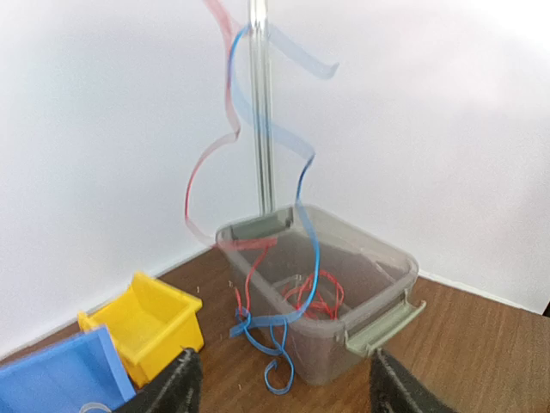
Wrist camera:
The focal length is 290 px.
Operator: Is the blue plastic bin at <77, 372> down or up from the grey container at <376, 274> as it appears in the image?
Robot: down
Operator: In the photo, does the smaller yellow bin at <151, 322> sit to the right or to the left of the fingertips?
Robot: left
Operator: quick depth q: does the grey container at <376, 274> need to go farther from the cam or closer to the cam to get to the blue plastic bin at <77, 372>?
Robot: closer
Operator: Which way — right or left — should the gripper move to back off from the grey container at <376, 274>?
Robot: left
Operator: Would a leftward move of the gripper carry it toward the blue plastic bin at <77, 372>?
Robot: yes
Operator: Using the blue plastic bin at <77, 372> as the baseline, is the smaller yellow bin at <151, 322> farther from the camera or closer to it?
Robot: farther
